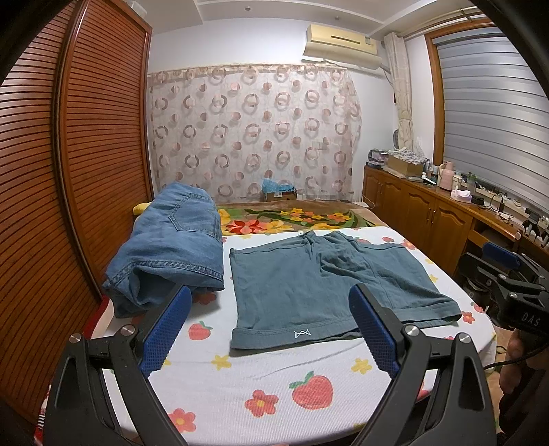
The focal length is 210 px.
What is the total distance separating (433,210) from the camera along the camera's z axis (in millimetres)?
1206

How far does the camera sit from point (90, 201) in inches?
23.78

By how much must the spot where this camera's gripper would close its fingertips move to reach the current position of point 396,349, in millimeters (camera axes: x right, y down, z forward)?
(47, 9, -70)

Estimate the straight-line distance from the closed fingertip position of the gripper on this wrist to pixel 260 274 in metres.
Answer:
0.254

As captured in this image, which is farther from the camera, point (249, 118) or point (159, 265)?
point (249, 118)

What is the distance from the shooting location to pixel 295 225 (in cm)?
123.4

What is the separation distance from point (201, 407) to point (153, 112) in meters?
2.326

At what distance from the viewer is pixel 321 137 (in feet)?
6.387

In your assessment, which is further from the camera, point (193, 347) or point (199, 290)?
point (199, 290)

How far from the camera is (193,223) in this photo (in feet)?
1.173

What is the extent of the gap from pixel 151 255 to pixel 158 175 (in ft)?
6.753

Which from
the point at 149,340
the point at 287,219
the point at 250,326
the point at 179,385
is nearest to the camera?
the point at 149,340

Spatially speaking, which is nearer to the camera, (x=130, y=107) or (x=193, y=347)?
(x=193, y=347)

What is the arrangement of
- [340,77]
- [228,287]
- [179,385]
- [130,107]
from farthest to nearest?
[340,77]
[130,107]
[228,287]
[179,385]

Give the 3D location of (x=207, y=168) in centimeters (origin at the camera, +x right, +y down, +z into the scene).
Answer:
(-61.7, -62.4, 199.1)

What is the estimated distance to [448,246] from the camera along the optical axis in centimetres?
107.7

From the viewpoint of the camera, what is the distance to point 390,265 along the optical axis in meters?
0.378

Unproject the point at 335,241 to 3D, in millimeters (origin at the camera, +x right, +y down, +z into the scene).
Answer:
(153, 22, 481)

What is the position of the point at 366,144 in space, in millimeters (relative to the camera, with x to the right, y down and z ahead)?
(1041, -938, 2000)

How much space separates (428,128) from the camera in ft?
4.716

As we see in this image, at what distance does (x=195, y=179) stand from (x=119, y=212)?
4.167 feet

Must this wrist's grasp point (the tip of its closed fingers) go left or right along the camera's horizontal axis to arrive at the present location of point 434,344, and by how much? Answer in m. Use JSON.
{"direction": "right", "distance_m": 0.066}

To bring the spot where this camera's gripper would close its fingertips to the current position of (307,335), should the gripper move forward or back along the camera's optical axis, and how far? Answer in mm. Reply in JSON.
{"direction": "forward", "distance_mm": 125}

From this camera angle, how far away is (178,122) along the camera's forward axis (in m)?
1.760

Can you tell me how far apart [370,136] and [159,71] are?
2331mm

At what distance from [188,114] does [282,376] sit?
2.168 meters

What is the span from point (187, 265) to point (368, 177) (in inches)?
86.93
